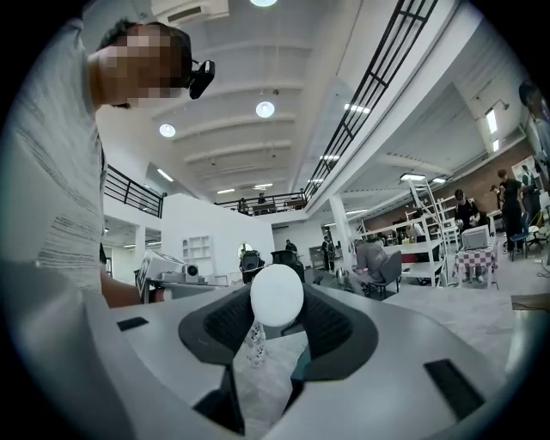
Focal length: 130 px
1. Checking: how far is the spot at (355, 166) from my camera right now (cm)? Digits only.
232.0
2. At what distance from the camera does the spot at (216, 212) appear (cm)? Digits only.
386.3
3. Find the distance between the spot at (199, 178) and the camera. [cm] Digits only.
559.2
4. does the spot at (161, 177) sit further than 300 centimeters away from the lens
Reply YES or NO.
YES.
